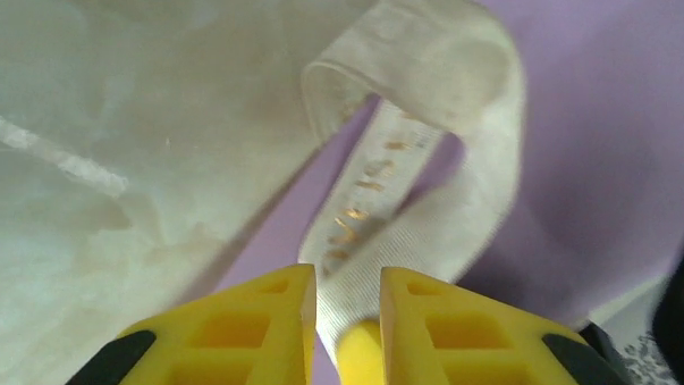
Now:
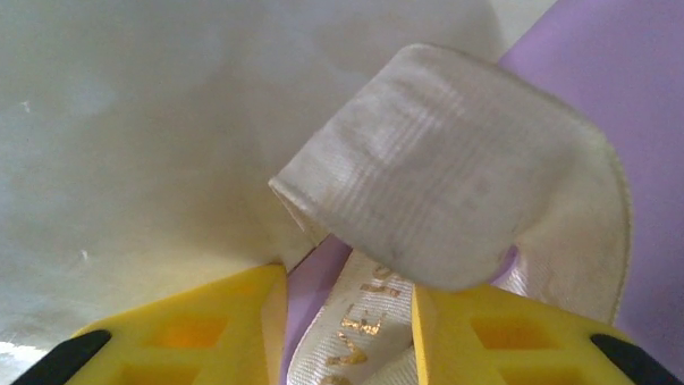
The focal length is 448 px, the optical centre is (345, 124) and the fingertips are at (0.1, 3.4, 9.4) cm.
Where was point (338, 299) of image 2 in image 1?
[338, 193]
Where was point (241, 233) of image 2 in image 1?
[275, 131]
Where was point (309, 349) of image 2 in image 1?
[316, 233]
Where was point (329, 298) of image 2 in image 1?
[332, 191]
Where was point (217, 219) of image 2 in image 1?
[261, 118]
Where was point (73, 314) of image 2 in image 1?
[147, 196]
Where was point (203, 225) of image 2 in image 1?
[251, 122]
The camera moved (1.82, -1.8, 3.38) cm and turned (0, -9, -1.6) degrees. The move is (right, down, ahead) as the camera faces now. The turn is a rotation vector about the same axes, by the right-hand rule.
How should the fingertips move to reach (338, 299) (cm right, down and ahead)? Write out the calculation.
In image 1: (338, 193)
Lens distortion: small
Without the rotation = (338, 193) rotated by (0, 9, 1.6) degrees = (407, 194)
Parallax in y = 194 - 299 = -105 px
Pixels from centre = 194 - 124 = 70 px
Depth = (focal length * move down - pixels from centre * move ahead) / parallax = (448 * (-1.8) - 70 * 3.38) / (-105) = (-806.4 - 236.6) / (-105) = -1043 / (-105) = 9.9 cm
Right of the camera = (x - centre x) * depth / focal length = (338 - 345) * 9.9 / 448 = -0.2 cm
Down from the camera = (y - centre y) * depth / focal length = (299 - 124) * 9.9 / 448 = 3.9 cm
From the fingertips = (right, down, depth) - fingertips = (-0.2, 3.9, 9.9) - (0.1, 3.4, 9.4) = (-0.3, 0.5, 0.5) cm
Is that point where the fingertips would close? yes
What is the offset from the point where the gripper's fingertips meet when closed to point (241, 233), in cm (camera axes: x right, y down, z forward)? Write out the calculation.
In image 1: (275, 131)
Lens distortion: small
Without the rotation = (275, 131) rotated by (0, 9, 1.6) degrees = (346, 130)
Parallax in x = 346 - 241 = 105 px
Pixels from centre = 346 - 345 = 1 px
Depth = (focal length * move right - pixels from centre * move ahead) / parallax = (448 * 1.82 - 1 * 3.38) / 105 = (815.36 - 3.38) / 105 = 811.98 / 105 = 7.7 cm
Right of the camera = (x - centre x) * depth / focal length = (241 - 345) * 7.7 / 448 = -1.8 cm
Down from the camera = (y - centre y) * depth / focal length = (233 - 124) * 7.7 / 448 = 1.9 cm
From the fingertips = (right, down, depth) - fingertips = (-1.8, 1.9, 7.7) - (0.1, 3.4, 9.4) = (-1.9, -1.5, -1.7) cm
Is that point where the fingertips would close? no
